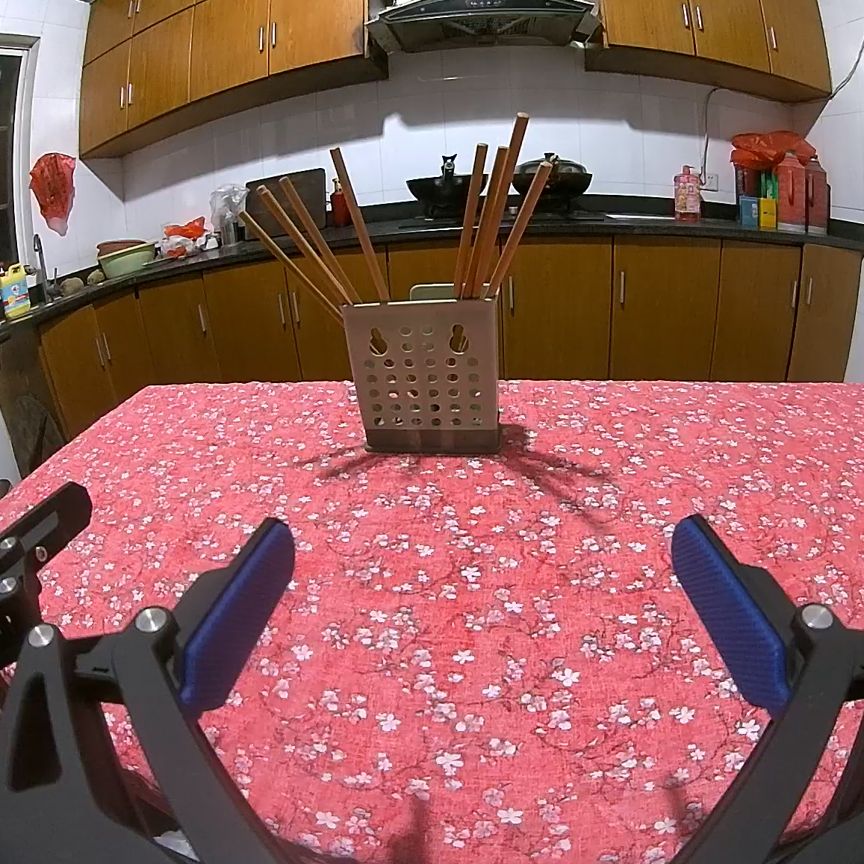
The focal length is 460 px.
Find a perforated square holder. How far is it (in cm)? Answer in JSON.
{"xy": [426, 361], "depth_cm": 38.7}
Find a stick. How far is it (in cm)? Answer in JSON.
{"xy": [338, 162], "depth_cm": 29.2}
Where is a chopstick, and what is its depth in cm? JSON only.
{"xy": [322, 250], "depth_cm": 33.6}
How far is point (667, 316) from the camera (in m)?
1.533
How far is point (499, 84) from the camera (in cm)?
169.7
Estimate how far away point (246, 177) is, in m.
1.846
